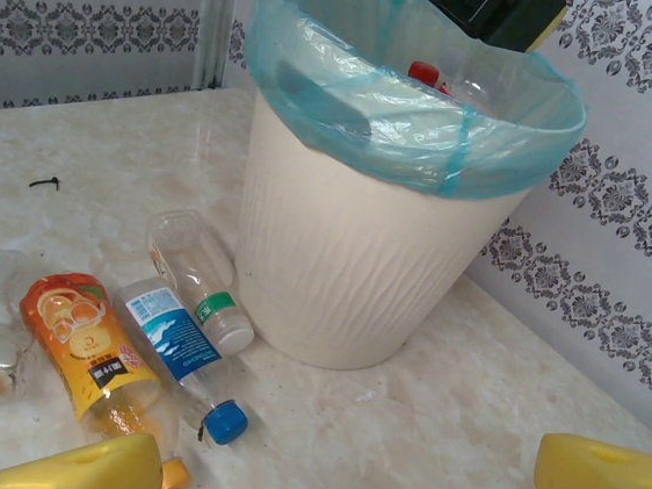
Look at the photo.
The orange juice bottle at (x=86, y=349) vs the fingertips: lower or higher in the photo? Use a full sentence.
The orange juice bottle at (x=86, y=349) is higher in the photo.

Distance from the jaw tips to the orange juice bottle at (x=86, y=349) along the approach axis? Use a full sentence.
Along the tool axis, the orange juice bottle at (x=86, y=349) sits beyond the tool tip by 22 centimeters.

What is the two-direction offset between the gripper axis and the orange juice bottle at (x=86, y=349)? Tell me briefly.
You'd move 20 centimeters left and 12 centimeters down.

